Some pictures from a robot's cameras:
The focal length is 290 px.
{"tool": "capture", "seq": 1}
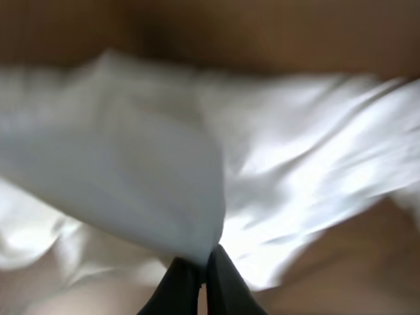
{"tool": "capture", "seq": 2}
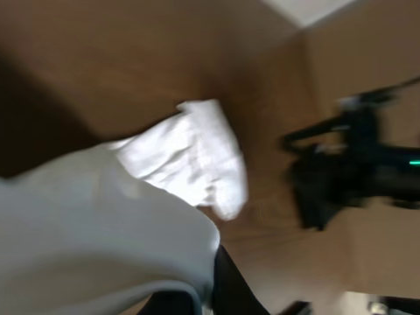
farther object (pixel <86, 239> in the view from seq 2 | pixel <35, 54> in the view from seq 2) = pixel <35, 54> in the view from seq 2
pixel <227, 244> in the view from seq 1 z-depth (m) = 0.250
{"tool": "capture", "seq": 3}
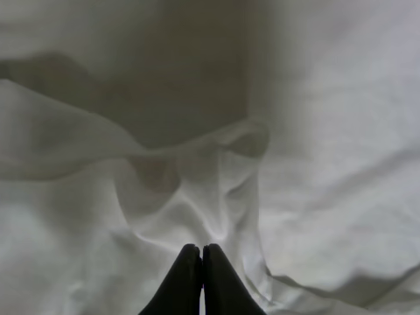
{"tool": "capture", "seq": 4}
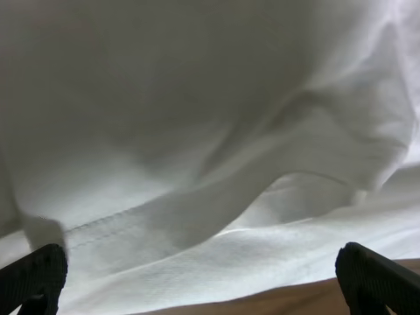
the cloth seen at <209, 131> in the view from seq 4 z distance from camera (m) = 0.106
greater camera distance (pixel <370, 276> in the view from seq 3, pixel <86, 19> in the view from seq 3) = pixel <370, 276> in the view from seq 3
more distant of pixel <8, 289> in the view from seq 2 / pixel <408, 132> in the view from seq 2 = pixel <408, 132> in the view from seq 2
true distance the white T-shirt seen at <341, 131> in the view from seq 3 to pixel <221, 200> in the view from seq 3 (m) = 0.078
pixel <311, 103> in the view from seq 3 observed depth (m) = 0.149
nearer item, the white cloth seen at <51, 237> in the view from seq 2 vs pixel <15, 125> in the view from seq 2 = white cloth seen at <51, 237> in the view from seq 2
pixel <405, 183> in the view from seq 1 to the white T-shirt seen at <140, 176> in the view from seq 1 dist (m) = 0.312
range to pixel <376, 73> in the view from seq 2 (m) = 0.794
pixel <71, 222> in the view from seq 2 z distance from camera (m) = 0.217
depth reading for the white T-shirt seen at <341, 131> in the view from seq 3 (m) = 0.157
